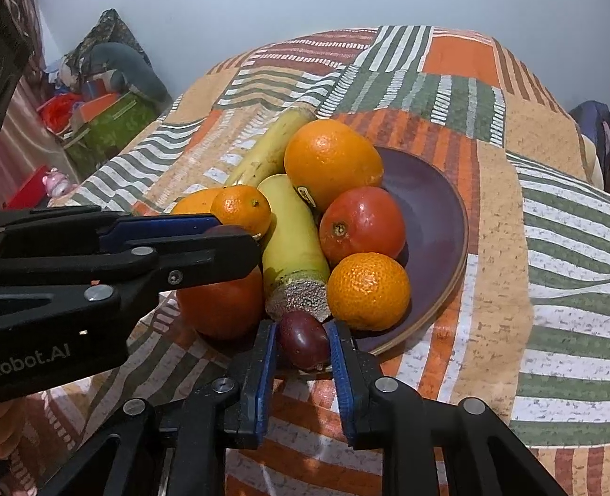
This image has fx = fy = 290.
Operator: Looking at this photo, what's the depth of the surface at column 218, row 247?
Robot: The surface at column 218, row 247 sits about 0.102m away.
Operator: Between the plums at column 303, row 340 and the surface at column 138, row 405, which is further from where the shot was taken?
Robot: The plums at column 303, row 340 lies farther out.
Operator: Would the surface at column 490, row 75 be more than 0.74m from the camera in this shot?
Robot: nope
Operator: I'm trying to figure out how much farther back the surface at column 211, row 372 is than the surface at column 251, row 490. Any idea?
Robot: 0.051m behind.
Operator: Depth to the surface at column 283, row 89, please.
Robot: I'd estimate 0.374m.
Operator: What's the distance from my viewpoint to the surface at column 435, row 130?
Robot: Maybe 0.263m.
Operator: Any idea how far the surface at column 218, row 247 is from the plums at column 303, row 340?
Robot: My estimate is 0.049m.
